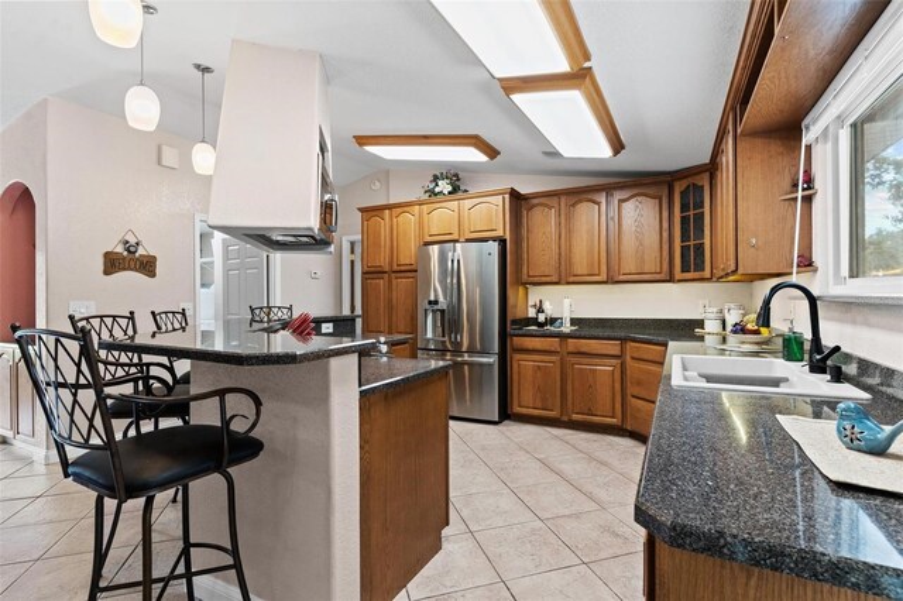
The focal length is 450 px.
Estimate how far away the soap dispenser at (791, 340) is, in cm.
187.9
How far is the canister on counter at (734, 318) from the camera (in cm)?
338.3
